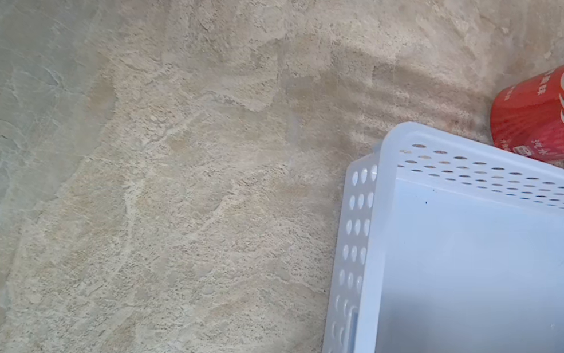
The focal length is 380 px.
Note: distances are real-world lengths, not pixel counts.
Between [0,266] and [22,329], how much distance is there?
3.1 cm

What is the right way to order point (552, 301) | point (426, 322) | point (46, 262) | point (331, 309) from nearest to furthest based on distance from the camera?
1. point (46, 262)
2. point (331, 309)
3. point (426, 322)
4. point (552, 301)

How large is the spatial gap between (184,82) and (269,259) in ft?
0.372

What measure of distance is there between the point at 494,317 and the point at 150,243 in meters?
0.251

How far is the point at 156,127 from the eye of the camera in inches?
9.33

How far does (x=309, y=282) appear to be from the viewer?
250 millimetres

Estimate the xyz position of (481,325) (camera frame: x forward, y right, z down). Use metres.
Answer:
(0.275, 0.153, 0.108)

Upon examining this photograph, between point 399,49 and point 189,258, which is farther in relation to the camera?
point 399,49

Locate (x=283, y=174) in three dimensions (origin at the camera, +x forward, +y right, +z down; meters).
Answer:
(0.251, 0.002, -0.001)

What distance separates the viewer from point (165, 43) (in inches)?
9.52

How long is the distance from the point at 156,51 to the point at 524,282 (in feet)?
1.025

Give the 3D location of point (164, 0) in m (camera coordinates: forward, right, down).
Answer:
(0.243, -0.068, -0.099)

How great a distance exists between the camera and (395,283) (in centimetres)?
26.0

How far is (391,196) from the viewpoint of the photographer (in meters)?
0.181

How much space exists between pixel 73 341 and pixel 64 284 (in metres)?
0.028

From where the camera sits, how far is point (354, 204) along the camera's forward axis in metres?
0.234

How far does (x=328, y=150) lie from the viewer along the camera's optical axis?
0.852 ft

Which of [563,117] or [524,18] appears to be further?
[524,18]

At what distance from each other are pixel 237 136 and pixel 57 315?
12.7 cm

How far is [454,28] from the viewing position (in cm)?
29.2

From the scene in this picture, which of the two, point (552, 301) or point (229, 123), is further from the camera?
point (552, 301)

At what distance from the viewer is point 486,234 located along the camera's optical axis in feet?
0.922

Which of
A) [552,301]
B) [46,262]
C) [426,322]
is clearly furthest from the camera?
[552,301]
